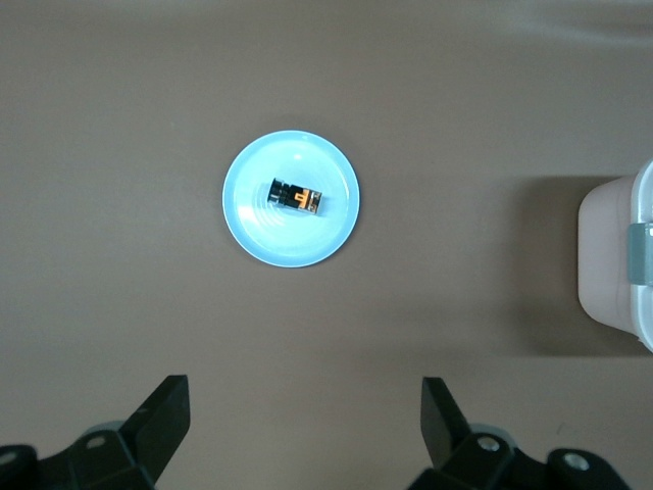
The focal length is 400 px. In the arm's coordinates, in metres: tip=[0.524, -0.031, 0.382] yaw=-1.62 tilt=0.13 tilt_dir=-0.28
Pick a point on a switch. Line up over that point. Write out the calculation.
Switch: pixel (297, 197)
Spot straight below the gripper: (315, 304)
Offset right in the image ≈ -0.020 m
Offset up in the image ≈ 0.144 m
Image right, in the arm's axes = (cos(yaw), sin(yaw)) = (cos(-1.62), sin(-1.62)) = (-0.049, -0.999)
Image up, in the arm's axes = (-sin(yaw), cos(yaw)) = (0.999, -0.049)
Move = offset right × image right + offset up × image up = -0.020 × (-0.049, -0.999) + 0.144 × (0.999, -0.049) = (0.145, 0.013) m
New position = tip + move = (0.524, -0.031) + (0.145, 0.013) = (0.669, -0.018) m
Distance to move = √(0.145² + 0.013²) = 0.146 m
Lined up to begin with (within 0.02 m)? 0.146 ≥ 0.02, so no
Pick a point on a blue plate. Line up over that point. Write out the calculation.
Blue plate: pixel (291, 244)
Spot straight below the gripper: (315, 304)
Offset right in the image ≈ -0.031 m
Offset up in the image ≈ 0.085 m
Image right, in the arm's axes = (cos(yaw), sin(yaw)) = (cos(-1.62), sin(-1.62)) = (-0.049, -0.999)
Image up, in the arm's axes = (-sin(yaw), cos(yaw)) = (0.999, -0.049)
Move = offset right × image right + offset up × image up = -0.031 × (-0.049, -0.999) + 0.085 × (0.999, -0.049) = (0.086, 0.027) m
New position = tip + move = (0.524, -0.031) + (0.086, 0.027) = (0.610, -0.004) m
Distance to move = √(0.086² + 0.027²) = 0.090 m
Lined up to begin with (within 0.02 m)? 0.090 ≥ 0.02, so no
